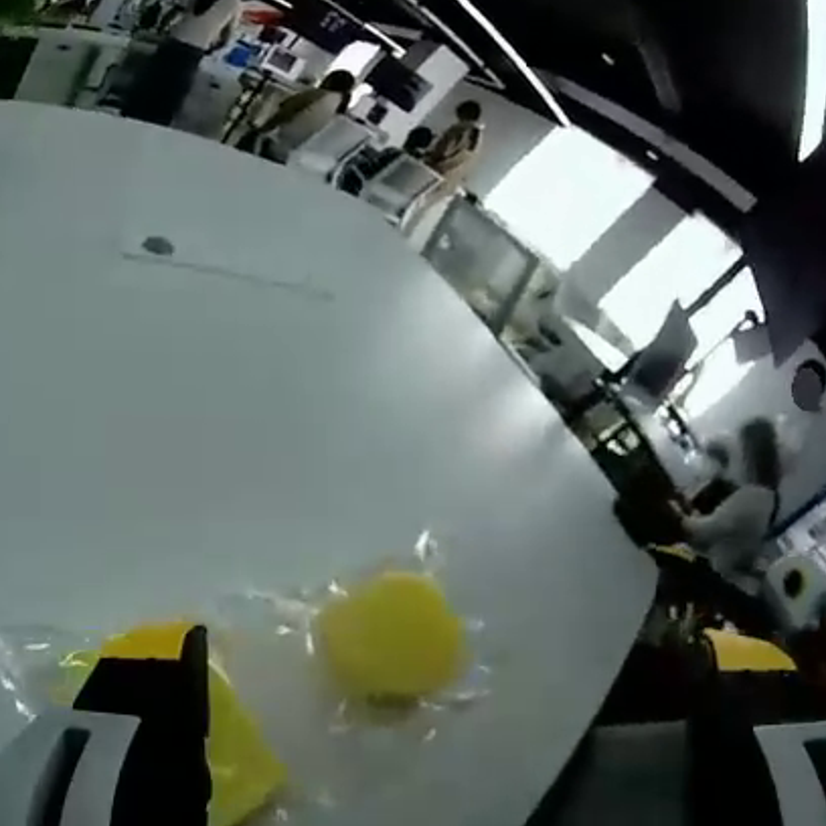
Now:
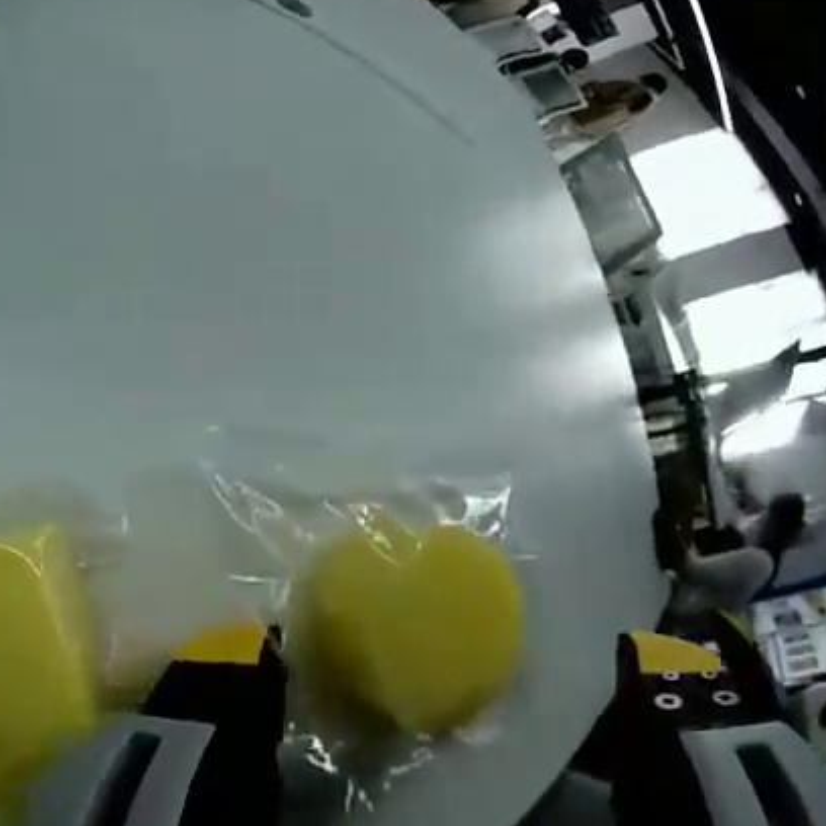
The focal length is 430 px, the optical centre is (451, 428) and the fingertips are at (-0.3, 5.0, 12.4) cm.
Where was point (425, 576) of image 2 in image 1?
[376, 605]
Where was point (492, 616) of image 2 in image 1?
[430, 615]
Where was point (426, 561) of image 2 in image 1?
[373, 595]
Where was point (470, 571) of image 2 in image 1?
[405, 591]
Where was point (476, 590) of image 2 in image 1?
[413, 602]
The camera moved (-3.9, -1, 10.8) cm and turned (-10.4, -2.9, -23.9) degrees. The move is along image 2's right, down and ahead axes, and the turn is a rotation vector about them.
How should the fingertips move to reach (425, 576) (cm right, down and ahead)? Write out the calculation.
Match in image 1: (376, 605)
Lens distortion: too large to triangulate
Depth ≈ 12.8 cm
Right of the camera ≈ -0.8 cm
Down from the camera ≈ 4.6 cm
From the fingertips = (right, down, depth) - fingertips = (-0.8, 4.6, 12.8) - (-0.3, 5.0, 12.4) = (-0.5, -0.4, 0.4) cm
Between the fingers? yes
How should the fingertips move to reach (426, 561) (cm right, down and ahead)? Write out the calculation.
Match in image 1: (373, 595)
Lens distortion: too large to triangulate
Depth ≈ 13.0 cm
Right of the camera ≈ -0.8 cm
Down from the camera ≈ 4.2 cm
From the fingertips = (right, down, depth) - fingertips = (-0.8, 4.2, 13.0) - (-0.3, 5.0, 12.4) = (-0.5, -0.8, 0.6) cm
Between the fingers? maybe
